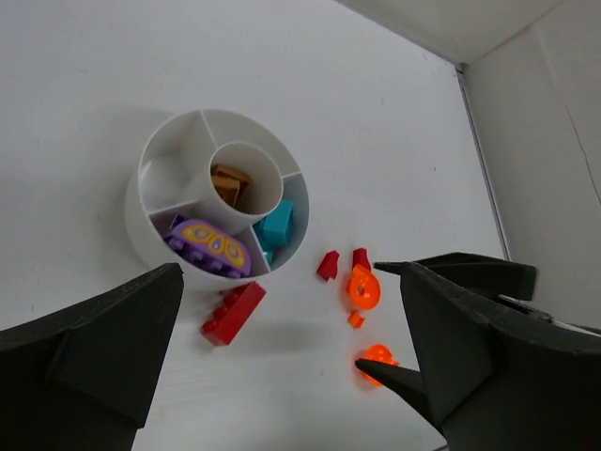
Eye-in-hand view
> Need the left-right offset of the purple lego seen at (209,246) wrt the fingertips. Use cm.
5.9 cm left
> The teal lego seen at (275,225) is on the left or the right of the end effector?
Left
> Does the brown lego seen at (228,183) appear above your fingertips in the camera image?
Yes
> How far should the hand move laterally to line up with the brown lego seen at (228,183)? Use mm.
53 mm left
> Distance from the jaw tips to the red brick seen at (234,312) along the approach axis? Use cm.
About 7.1 cm
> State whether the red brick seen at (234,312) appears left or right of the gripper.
Left
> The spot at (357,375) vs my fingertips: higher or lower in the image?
Lower
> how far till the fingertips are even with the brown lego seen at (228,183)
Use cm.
About 13.4 cm
